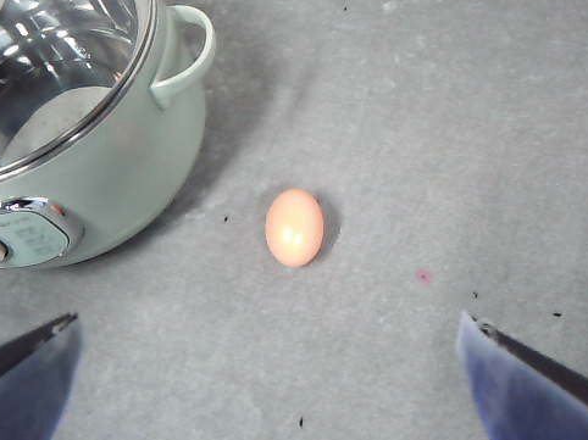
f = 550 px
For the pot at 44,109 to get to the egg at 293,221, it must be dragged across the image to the right.
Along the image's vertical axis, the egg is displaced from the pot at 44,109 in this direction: down.
